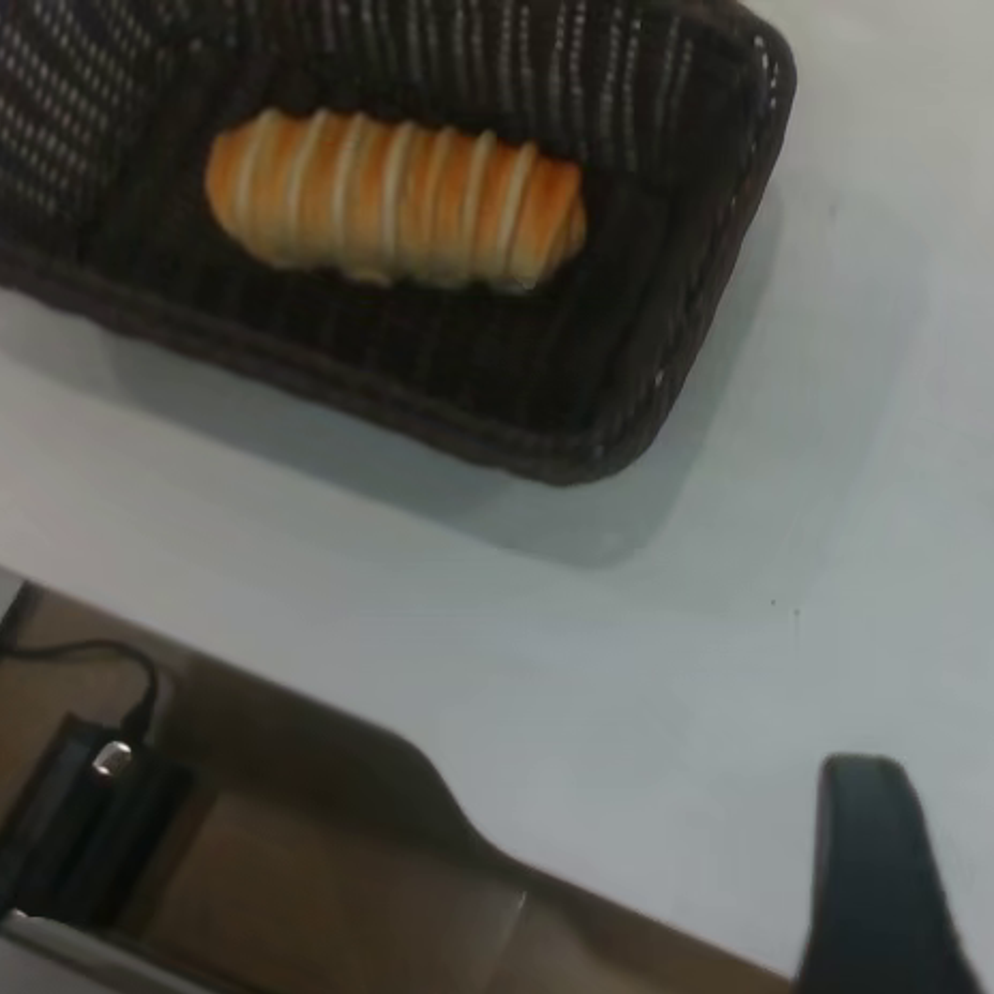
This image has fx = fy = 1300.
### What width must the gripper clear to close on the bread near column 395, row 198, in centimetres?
6.1 cm

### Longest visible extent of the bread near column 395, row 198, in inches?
5.9 in

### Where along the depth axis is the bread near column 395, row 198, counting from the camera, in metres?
0.494 m

